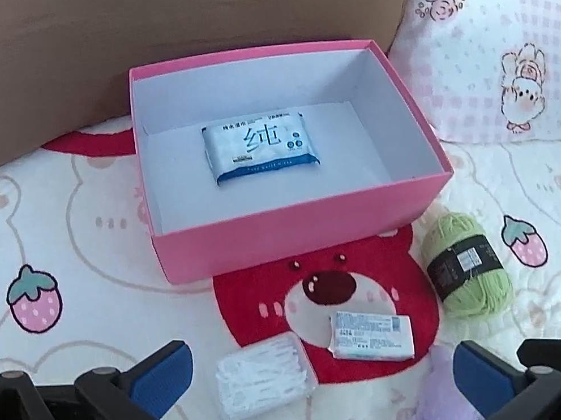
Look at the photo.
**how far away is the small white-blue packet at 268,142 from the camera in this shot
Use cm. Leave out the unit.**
46.5

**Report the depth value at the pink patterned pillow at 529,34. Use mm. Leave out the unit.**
502

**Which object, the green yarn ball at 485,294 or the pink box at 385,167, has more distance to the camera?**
pink box

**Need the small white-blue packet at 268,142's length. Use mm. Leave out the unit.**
117

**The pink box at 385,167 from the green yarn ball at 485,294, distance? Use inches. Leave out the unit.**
8.1

